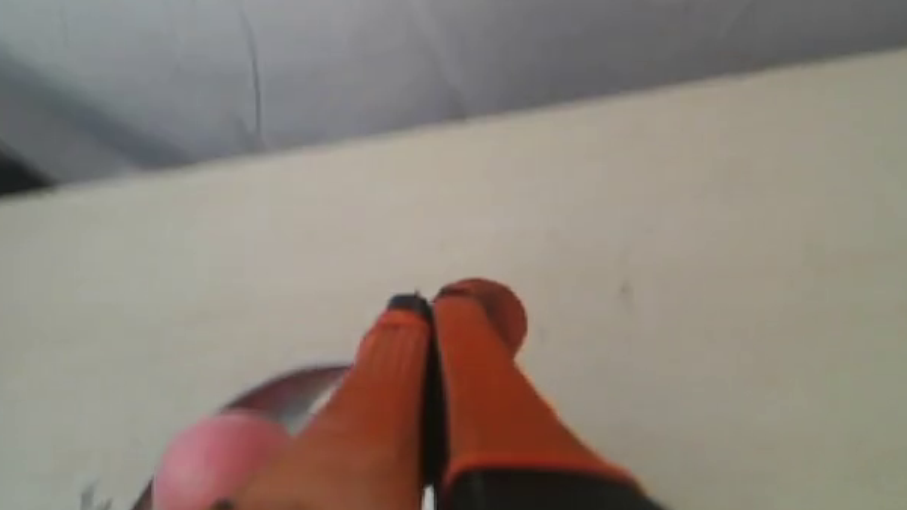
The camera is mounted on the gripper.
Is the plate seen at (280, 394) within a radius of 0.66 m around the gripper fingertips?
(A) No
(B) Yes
B
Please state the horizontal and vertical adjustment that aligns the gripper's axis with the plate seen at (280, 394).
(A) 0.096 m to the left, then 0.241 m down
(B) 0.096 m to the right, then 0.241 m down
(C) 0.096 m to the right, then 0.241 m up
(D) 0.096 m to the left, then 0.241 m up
A
